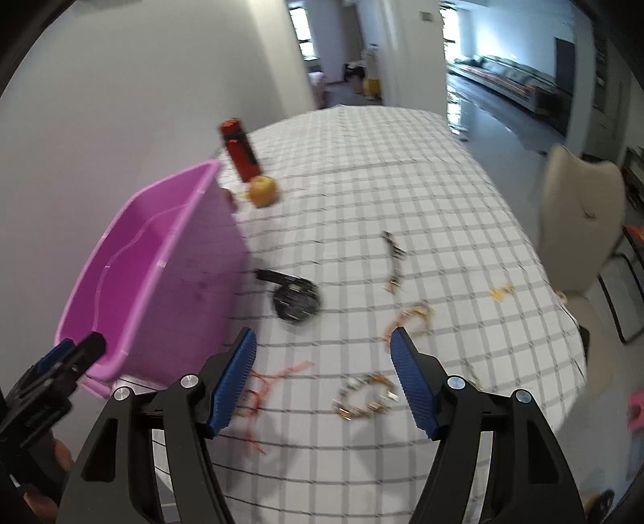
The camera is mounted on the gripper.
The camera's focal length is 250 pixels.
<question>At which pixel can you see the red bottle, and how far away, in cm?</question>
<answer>239,148, 56 cm</answer>
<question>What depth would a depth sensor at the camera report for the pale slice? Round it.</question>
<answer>not found</answer>
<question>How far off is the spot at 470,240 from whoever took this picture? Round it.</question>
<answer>approximately 38 cm</answer>
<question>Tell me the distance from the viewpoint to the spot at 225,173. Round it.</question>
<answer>approximately 73 cm</answer>
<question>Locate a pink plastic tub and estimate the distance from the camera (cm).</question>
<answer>121,226, 35 cm</answer>
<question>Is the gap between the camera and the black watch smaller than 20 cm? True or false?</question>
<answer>false</answer>
